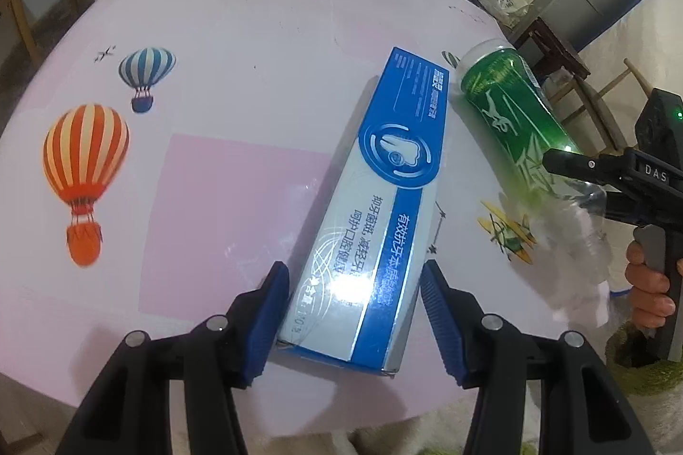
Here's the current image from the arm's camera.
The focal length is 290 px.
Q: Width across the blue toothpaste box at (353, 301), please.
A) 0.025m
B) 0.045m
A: B) 0.045m
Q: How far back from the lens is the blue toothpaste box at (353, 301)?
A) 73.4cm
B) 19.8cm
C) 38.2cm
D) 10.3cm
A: D) 10.3cm
